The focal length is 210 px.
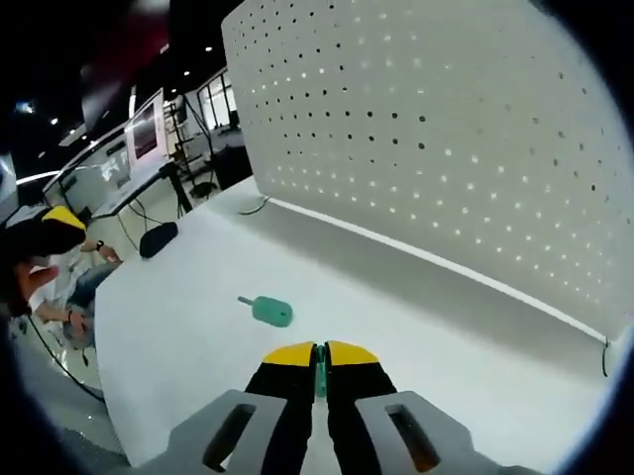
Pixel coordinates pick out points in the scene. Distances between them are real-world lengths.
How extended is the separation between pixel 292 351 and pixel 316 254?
0.555 ft

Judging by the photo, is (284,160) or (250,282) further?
(284,160)

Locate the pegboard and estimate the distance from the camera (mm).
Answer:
(446, 129), 132 mm

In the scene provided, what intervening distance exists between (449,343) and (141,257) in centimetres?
50.9

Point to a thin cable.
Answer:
(261, 206)

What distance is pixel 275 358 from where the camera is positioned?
8.3 centimetres

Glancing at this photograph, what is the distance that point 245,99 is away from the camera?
0.254 metres

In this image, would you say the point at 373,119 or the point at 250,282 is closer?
the point at 373,119

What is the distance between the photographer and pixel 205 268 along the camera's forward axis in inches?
10.28

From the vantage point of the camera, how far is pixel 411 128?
0.152 meters

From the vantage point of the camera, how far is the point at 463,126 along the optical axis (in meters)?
0.120

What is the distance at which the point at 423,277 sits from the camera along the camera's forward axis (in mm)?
206

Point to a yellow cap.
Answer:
(60, 215)

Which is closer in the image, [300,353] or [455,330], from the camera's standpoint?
[300,353]

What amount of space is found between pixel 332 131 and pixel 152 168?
587mm

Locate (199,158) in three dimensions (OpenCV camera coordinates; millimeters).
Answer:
(-2589, -1848, 3676)

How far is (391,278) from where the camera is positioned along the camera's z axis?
0.697 feet

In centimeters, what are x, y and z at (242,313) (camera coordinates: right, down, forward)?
(-8.2, 7.2, 20.1)

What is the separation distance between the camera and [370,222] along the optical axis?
25.3cm
